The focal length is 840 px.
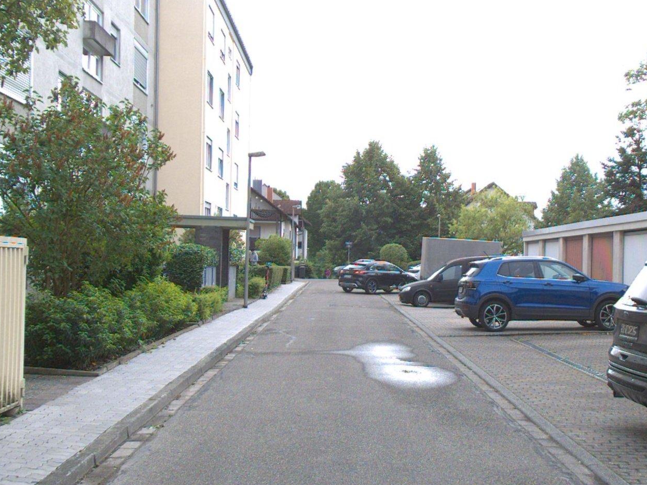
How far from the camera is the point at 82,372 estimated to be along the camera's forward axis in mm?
10136

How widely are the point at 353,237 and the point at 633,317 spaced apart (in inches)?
2493

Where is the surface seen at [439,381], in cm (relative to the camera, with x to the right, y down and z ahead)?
(149, 170, 1070)

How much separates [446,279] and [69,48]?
79.8ft

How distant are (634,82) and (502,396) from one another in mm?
38339

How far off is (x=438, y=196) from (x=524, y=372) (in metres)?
58.9

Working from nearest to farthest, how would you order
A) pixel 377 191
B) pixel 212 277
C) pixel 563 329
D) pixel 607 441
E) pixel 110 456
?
pixel 110 456 < pixel 607 441 < pixel 563 329 < pixel 212 277 < pixel 377 191

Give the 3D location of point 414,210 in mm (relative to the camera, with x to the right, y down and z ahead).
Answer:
(7744, -2585, 71391)

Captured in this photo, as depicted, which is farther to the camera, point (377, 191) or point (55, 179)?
point (377, 191)

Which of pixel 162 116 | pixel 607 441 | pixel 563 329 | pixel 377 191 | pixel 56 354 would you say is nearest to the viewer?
pixel 607 441

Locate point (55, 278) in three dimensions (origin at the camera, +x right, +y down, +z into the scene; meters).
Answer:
(-3.59, 0.46, 11.32)

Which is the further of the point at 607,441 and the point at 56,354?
the point at 56,354

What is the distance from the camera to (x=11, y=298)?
7.54 meters

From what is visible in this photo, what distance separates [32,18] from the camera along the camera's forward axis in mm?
6769

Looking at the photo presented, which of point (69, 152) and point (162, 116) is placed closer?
point (69, 152)

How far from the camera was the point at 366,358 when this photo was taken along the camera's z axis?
43.5ft

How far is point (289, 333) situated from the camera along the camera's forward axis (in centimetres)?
1776

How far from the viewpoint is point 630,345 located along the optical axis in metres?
7.44

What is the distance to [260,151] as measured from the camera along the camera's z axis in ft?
83.5

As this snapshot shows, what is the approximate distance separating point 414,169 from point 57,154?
207 ft

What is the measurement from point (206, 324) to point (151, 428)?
33.7 feet

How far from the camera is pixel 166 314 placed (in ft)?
46.5

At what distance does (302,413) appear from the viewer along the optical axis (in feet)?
27.7
